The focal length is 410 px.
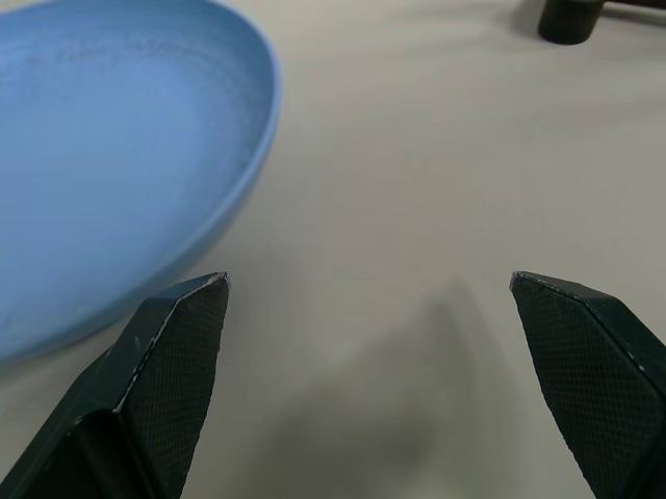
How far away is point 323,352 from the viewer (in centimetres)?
11.4

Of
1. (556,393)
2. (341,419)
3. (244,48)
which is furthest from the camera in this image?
(244,48)

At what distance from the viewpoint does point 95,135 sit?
170 millimetres

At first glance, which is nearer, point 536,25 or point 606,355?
point 606,355

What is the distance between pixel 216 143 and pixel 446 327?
0.106m

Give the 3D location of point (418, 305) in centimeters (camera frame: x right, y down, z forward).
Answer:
(2.5, 1.6, 12.1)

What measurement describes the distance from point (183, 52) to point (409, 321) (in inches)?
6.39

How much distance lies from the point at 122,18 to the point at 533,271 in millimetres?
219

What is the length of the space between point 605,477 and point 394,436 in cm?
4.6

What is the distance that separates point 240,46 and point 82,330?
0.428 ft

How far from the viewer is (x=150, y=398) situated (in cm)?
6.2

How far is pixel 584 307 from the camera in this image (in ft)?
0.242

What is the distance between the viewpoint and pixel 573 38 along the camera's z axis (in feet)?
0.617

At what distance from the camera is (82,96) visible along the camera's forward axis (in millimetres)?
186

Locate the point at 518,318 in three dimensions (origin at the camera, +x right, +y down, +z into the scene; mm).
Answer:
(52, 19, 115)

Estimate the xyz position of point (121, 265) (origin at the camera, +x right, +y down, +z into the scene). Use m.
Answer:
(-0.066, 0.004, 0.128)

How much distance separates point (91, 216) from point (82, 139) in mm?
46

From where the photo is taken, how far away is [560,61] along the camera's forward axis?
0.599ft

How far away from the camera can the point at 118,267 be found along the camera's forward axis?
0.128 metres

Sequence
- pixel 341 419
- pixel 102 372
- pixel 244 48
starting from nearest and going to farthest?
pixel 102 372 < pixel 341 419 < pixel 244 48

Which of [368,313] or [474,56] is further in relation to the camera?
[474,56]

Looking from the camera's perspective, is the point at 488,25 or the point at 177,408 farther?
the point at 488,25

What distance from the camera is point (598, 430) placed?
69 mm
